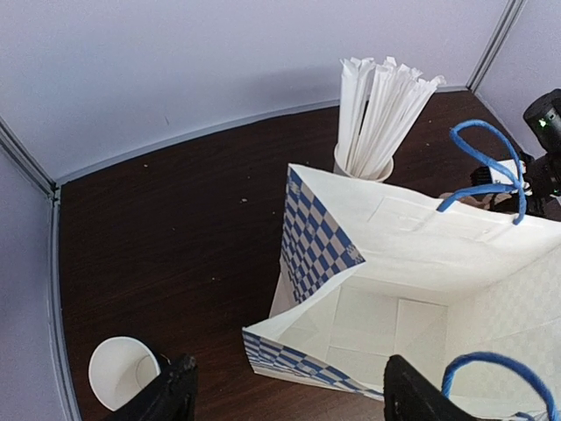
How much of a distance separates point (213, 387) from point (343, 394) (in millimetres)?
178

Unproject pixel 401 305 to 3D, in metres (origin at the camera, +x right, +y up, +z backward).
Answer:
(0.174, -0.133, -0.416)

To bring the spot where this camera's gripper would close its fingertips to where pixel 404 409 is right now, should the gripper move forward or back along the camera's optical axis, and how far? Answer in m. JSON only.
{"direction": "back", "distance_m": 0.020}

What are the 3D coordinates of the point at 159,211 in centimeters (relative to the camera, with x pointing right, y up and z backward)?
(-22.1, 1.2, -47.2)

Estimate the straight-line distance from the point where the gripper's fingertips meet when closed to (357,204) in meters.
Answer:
0.13

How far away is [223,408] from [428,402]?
364 mm

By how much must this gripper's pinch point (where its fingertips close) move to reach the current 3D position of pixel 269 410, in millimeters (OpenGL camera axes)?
(-26, -203, -243)

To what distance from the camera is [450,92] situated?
703 mm

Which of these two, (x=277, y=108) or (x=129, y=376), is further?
(x=277, y=108)

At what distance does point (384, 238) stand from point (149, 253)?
0.36m

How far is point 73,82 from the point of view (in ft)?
1.21

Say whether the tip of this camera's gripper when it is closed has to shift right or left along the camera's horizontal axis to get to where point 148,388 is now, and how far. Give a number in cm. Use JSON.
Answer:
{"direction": "left", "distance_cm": 4.0}

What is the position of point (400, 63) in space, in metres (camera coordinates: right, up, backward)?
(0.270, 0.374, -0.609)

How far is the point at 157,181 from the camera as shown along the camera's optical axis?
1.646ft

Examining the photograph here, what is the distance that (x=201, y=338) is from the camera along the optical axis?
378 mm

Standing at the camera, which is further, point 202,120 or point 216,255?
point 202,120

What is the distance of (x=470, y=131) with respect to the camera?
0.63m

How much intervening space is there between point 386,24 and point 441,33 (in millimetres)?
181

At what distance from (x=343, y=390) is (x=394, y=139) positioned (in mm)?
353

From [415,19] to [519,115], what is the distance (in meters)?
0.43

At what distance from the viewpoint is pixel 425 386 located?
6.7 centimetres

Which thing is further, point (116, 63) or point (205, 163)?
point (205, 163)

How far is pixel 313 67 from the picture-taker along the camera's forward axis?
0.55 m

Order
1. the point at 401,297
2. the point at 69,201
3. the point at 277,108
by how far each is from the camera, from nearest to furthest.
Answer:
1. the point at 401,297
2. the point at 69,201
3. the point at 277,108

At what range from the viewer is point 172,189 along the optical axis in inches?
19.49

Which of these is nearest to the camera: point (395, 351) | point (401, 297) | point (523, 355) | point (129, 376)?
point (523, 355)

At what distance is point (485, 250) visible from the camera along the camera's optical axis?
23.3cm
